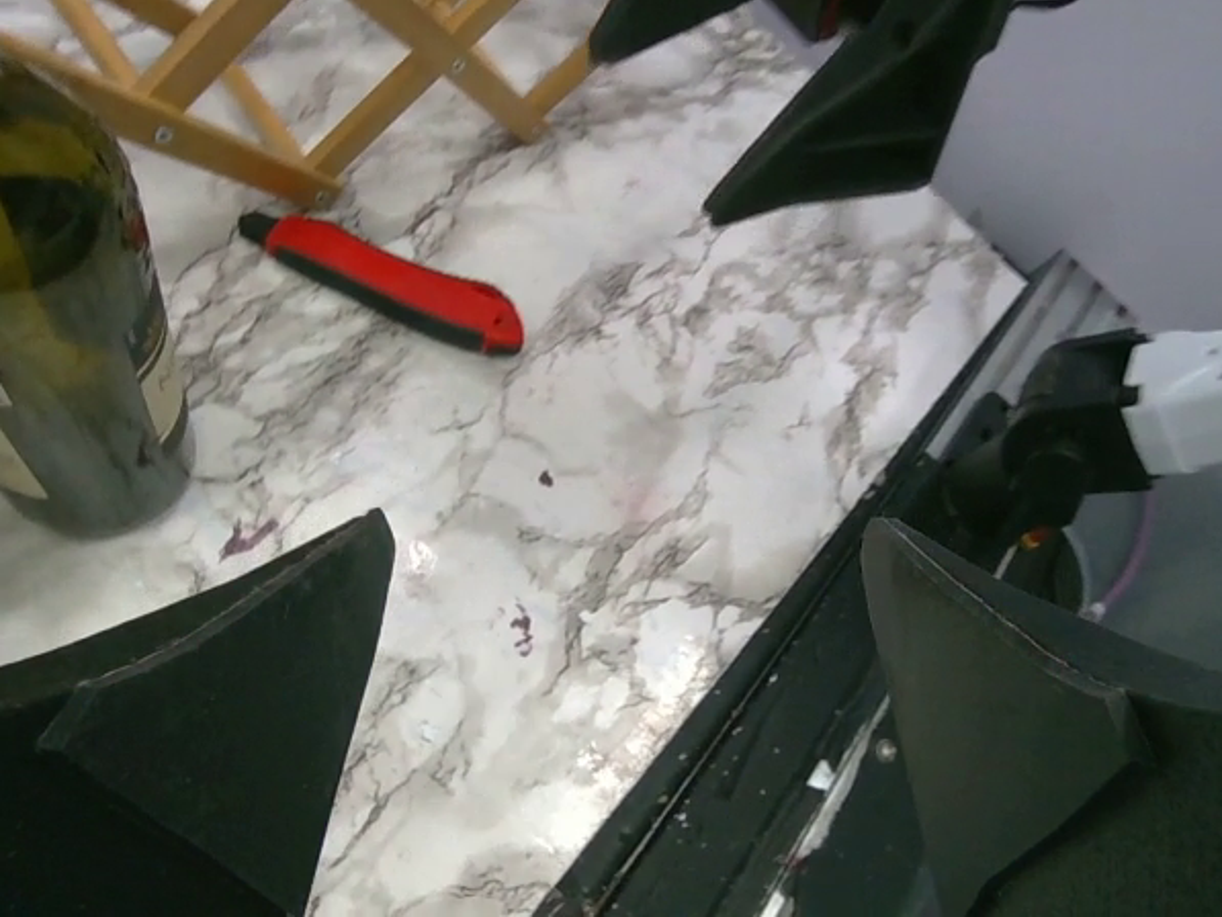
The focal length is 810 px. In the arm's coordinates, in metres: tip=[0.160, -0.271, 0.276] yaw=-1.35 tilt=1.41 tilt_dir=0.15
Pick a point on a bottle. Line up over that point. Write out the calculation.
Bottle: at (97, 447)
Spot straight below the gripper: (426, 746)
Error right in the picture ≈ -0.137 m
Error up in the picture ≈ 0.077 m
Picture right, in the arm's axes = (cos(yaw), sin(yaw)) = (cos(-1.35), sin(-1.35)) = (0.219, -0.976)
Picture up, in the arm's axes = (-sin(yaw), cos(yaw)) = (0.976, 0.219)
Move = error right * picture right + error up * picture up = -0.137 * (0.219, -0.976) + 0.077 * (0.976, 0.219) = (0.045, 0.151) m
New position = tip + move = (0.160, -0.271) + (0.045, 0.151) = (0.205, -0.120) m
Length of the move = sqrt(0.045^2 + 0.151^2) = 0.158 m
Lined up before moving (within 0.02 m)? 0.158 >= 0.02, so no
